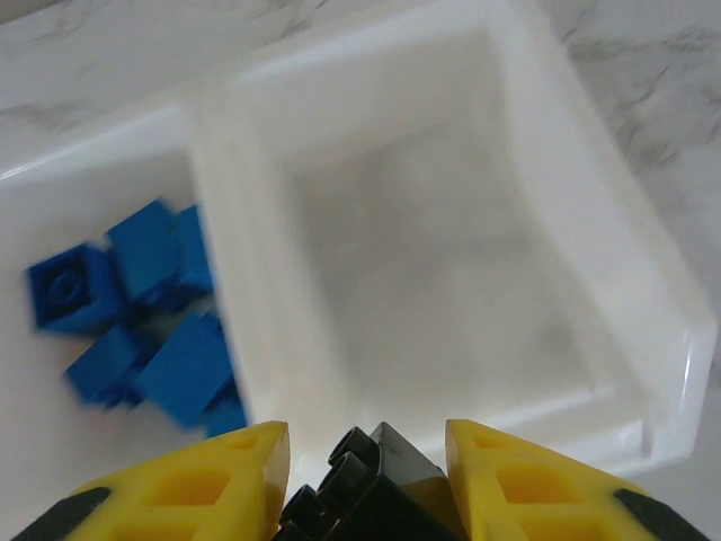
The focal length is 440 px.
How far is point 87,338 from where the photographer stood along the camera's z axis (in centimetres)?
21.2

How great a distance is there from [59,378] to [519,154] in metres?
0.22

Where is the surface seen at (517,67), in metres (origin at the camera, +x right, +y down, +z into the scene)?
(0.056, -0.074, 0.157)

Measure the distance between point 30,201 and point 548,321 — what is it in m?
0.23

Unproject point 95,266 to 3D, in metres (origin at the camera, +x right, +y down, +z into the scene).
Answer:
(-0.117, -0.003, 0.194)

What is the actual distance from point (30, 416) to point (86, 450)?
3.1cm

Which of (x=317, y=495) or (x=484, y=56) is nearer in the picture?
(x=317, y=495)

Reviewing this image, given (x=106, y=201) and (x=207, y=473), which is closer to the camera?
(x=207, y=473)

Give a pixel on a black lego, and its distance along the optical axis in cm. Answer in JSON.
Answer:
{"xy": [372, 490], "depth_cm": 7.7}

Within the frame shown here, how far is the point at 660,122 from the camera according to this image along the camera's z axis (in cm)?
21.2

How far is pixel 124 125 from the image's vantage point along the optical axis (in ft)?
0.55

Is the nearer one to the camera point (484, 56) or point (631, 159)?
point (484, 56)

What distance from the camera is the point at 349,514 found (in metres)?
0.08

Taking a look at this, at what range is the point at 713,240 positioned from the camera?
19.5cm

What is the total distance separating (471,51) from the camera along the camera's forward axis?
176 mm

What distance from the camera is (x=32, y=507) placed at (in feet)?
0.54

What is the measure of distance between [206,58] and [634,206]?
9.86 inches

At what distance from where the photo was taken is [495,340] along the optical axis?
0.646 feet
